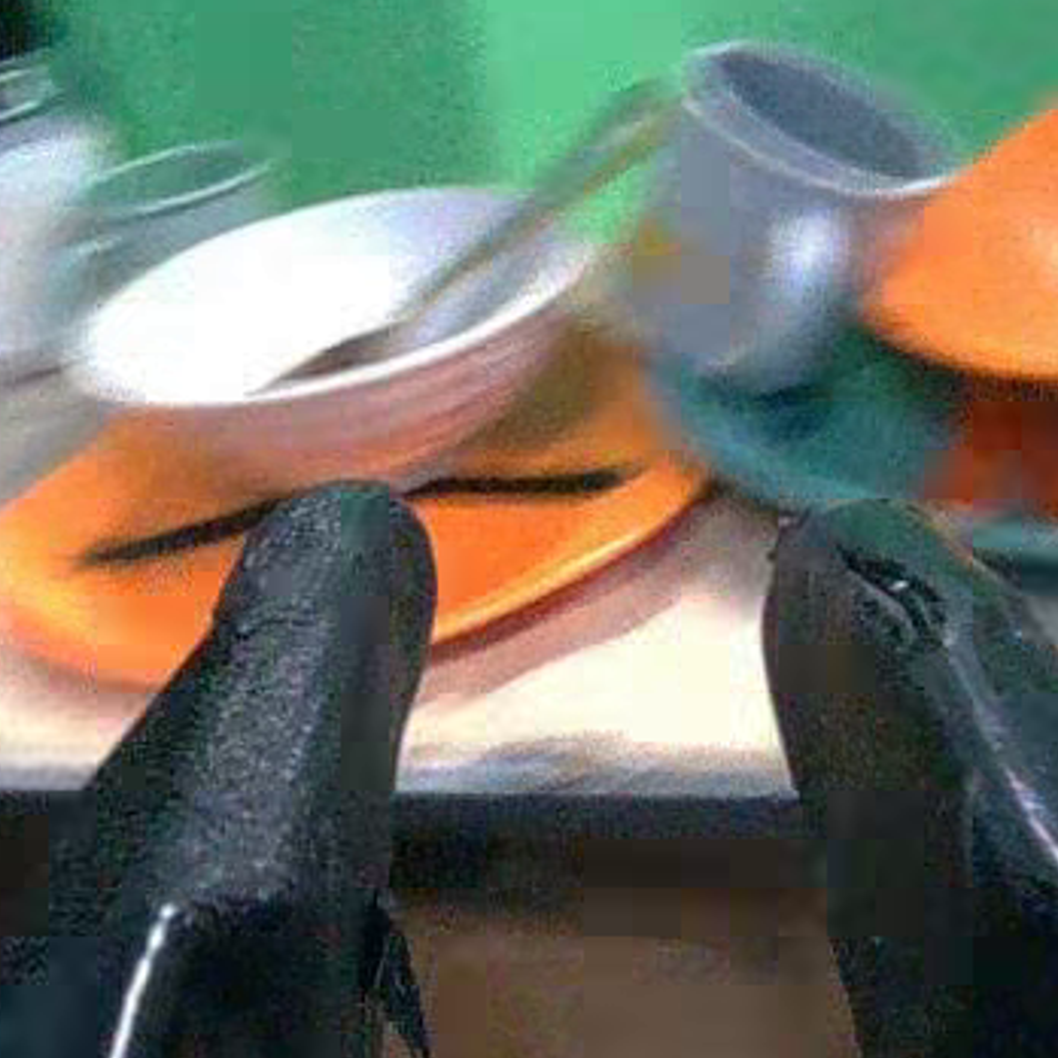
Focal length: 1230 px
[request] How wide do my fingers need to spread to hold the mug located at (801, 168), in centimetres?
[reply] 6.6 centimetres
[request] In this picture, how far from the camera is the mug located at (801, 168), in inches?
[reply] It's 13.1 inches away.
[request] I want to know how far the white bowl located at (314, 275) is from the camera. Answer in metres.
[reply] 0.443 metres from the camera.
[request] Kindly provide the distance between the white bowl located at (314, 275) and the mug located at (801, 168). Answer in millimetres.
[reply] It's about 185 millimetres.
